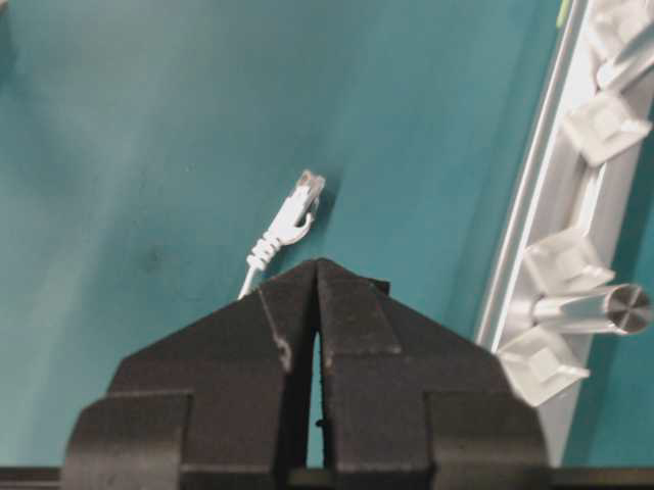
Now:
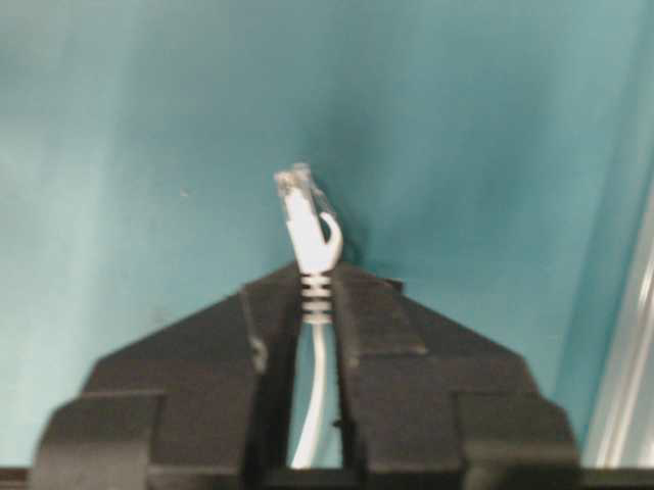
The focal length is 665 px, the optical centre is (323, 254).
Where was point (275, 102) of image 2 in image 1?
[272, 121]
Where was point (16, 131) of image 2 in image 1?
[91, 115]
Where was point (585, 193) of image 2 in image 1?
[474, 208]
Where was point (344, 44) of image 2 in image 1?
[324, 91]
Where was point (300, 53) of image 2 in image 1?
[294, 92]
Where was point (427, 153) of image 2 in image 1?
[370, 167]
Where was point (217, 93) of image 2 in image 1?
[234, 109]
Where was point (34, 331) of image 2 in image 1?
[71, 254]
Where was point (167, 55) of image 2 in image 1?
[204, 81]
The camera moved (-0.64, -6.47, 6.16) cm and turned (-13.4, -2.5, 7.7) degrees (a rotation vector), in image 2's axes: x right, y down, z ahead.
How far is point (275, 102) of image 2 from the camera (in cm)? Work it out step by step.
Match in image 1: (272, 121)
Lens distortion: small
Without the rotation = (272, 121) rotated by (13.4, 2.5, -7.7) degrees = (269, -44)
Parallax in y = -44 - 102 = -146 px
Pixels from centre = -44 - 254 = -298 px
Depth = (focal length · move down - pixels from centre · move ahead) / parallax = (665 · (-6.47) - (-298) · 6.16) / (-146) = (-4302.55 - (-1835.68)) / (-146) = -2466.87 / (-146) = 16.9 cm
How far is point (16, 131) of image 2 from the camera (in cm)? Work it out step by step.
Match in image 1: (91, 115)
Lens distortion: small
Without the rotation = (91, 115) rotated by (13.4, 2.5, -7.7) degrees = (79, -21)
Parallax in y = -21 - 131 = -152 px
Pixels from centre = -21 - 254 = -275 px
Depth = (focal length · move down - pixels from centre · move ahead) / parallax = (665 · (-6.47) - (-275) · 6.16) / (-152) = (-4302.55 - (-1694)) / (-152) = -2608.55 / (-152) = 17.2 cm
